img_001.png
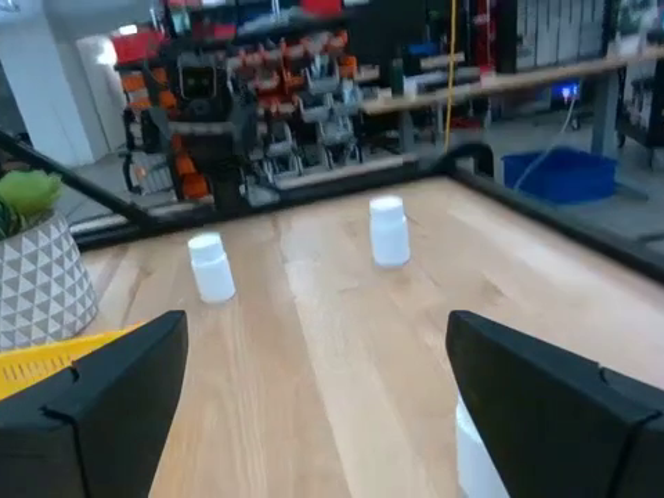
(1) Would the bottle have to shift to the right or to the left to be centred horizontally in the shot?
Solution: right
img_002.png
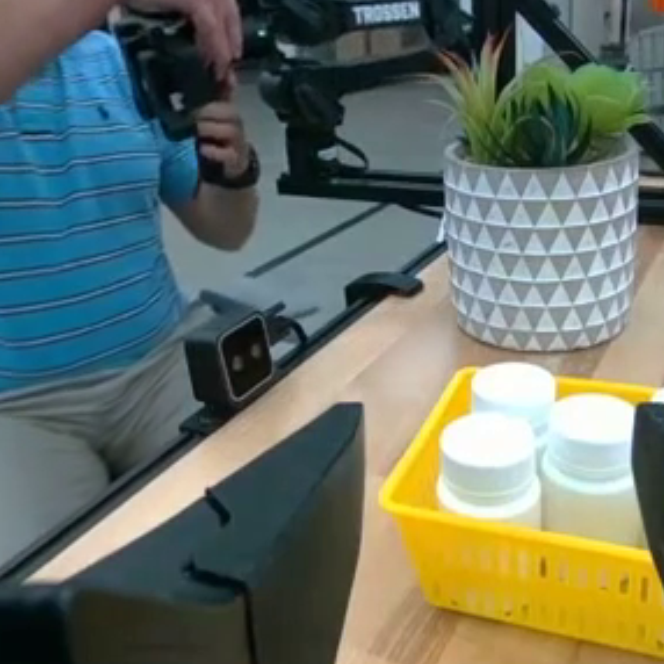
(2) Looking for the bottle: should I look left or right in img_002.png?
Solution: right
